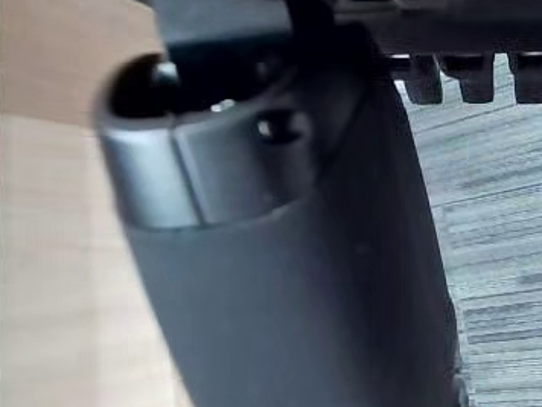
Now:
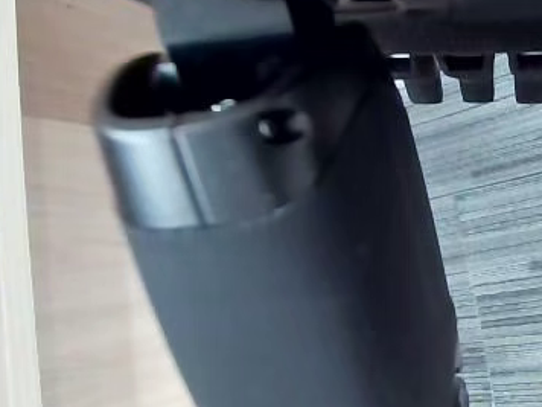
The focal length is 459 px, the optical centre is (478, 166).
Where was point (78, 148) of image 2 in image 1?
[51, 147]
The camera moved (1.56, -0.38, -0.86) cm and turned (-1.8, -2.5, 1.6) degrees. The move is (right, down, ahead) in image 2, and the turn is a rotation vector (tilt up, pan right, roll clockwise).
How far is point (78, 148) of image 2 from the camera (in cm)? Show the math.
Same point in image 1: (51, 147)
Lens distortion: small
Corrected for the turn = (51, 147) rotated by (1.8, 2.5, -1.6) degrees = (86, 145)
Parallax in x = 86 - 78 = 8 px, too small to triangulate
Depth ~ 64.9 cm
